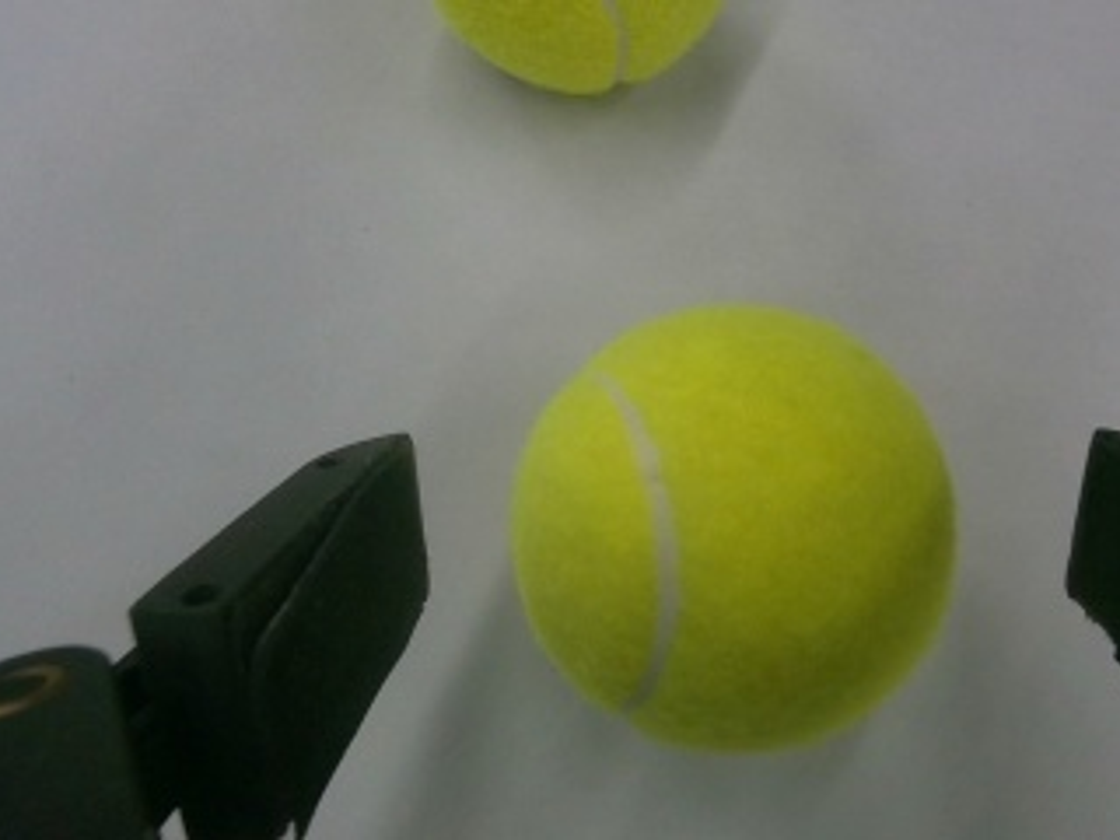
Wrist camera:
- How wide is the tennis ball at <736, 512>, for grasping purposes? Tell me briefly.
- Something like 0.061 metres.
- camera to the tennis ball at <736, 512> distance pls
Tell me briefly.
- About 0.089 metres.
